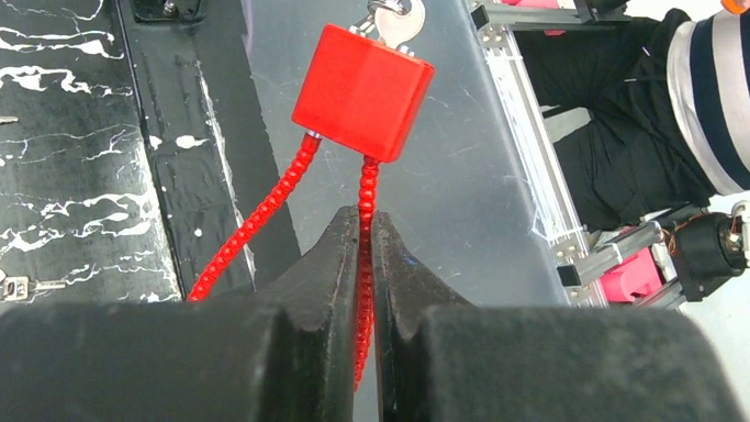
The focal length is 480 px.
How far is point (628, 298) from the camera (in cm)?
75.0
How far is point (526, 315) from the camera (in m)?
0.034
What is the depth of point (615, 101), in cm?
99.5
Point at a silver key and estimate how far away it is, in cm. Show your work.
Position in the image: (398, 23)
Opposite edges: (387, 7), (415, 35)
Apparent size = sqrt((415 - 387)^2 + (35 - 7)^2) = 40 px
Real size ≈ 1.2 cm
Depth = focal length * real size / apparent size = 480 * 1.2 / 40 = 14.4 cm
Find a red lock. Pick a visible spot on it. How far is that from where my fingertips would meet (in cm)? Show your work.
Where the fingertips would meet: pixel (363, 219), depth ≈ 14.9 cm
Red lock: pixel (365, 86), depth ≈ 13.0 cm
Ahead = object depth - fingertip depth = 13.0 - 14.9 = -1.9 cm
Right of the fingertips ≈ 0.1 cm
Down from the fingertips ≈ -3.9 cm
Straight-line distance = sqrt(ahead^2 + right^2 + down^2) = sqrt((-1.9)^2 + 0.1^2 + (-3.9)^2) = 4.3 cm
